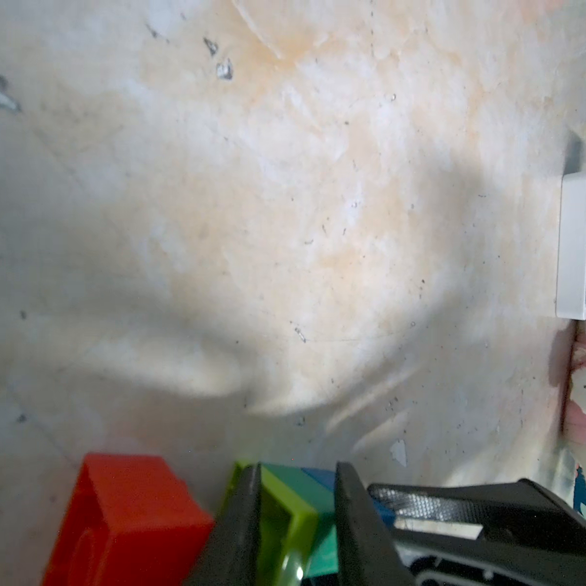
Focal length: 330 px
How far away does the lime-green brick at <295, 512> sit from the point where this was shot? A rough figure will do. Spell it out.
three inches
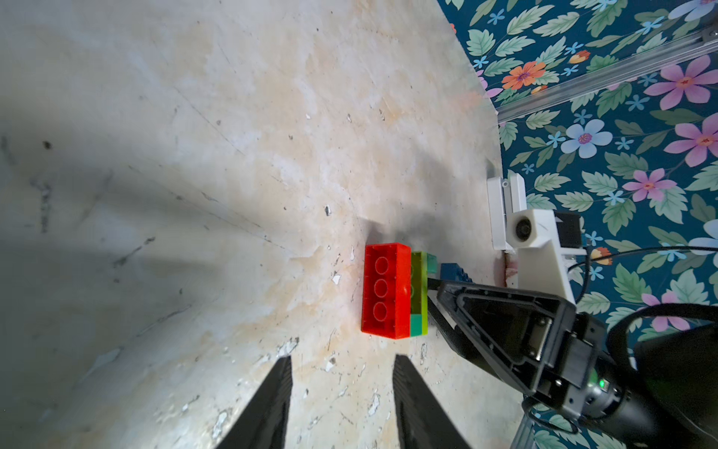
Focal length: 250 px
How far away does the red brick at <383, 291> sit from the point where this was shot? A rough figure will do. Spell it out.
seven inches
